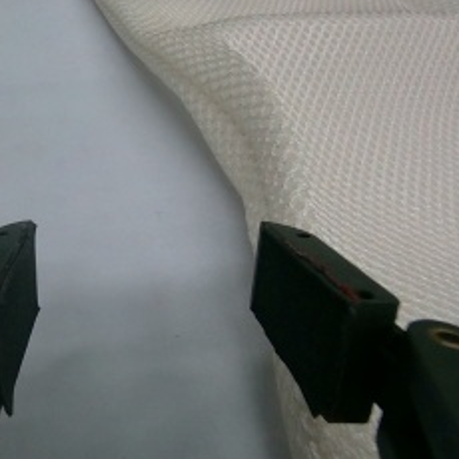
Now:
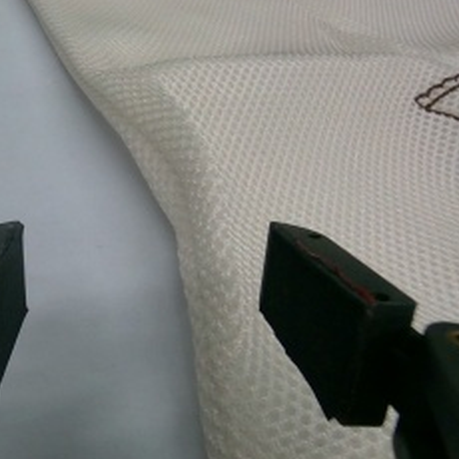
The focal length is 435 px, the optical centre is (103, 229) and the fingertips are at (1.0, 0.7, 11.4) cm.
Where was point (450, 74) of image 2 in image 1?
out of view
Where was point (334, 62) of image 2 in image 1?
[415, 20]
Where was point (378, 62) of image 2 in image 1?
out of view
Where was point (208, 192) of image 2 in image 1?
[284, 150]
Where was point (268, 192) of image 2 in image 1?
[342, 158]
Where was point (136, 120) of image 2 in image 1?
[199, 79]
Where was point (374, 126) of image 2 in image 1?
out of view
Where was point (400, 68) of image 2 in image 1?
out of view
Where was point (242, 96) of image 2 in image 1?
[313, 56]
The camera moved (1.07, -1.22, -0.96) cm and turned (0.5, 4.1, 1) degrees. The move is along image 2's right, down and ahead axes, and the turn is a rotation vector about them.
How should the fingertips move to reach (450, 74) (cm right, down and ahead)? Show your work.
Match in image 1: out of view, so can't triangulate
Depth by eye ≈ 22.4 cm
Right of the camera ≈ 18.1 cm
Down from the camera ≈ -8.1 cm
From the fingertips = (right, down, depth) − fingertips = (18.1, -8.1, 22.4) − (1.0, 0.7, 11.4) = (17.1, -8.8, 11.0) cm
Is that point where the fingertips would close? no
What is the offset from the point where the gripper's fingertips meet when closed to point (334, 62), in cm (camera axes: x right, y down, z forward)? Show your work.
Match in image 1: (415, 20)
Lens distortion: small
With the camera's turn undone = (415, 20) rotated by (-0.5, -4.1, -1) degrees = (366, 29)
Disparity in y = 29 − 62 = -33 px
Pixels from centre = 29 − 229 = -200 px
Depth = (focal length × move down − pixels from centre × move ahead) / disparity = (435 × (-1.22) − (-200) × (-0.96)) / (-33) = (-530.7 − 192) / (-33) = -722.7 / (-33) = 21.9 cm
Right of the camera = (x − centre x) × depth / focal length = (334 − 103) × 21.9 / 435 = 11.6 cm
Down from the camera = (y − centre y) × depth / focal length = (62 − 229) × 21.9 / 435 = -8.4 cm
From the fingertips = (right, down, depth) − fingertips = (11.6, -8.4, 21.9) − (1.0, 0.7, 11.4) = (10.6, -9.1, 10.5) cm
Is that point where the fingertips would close? no
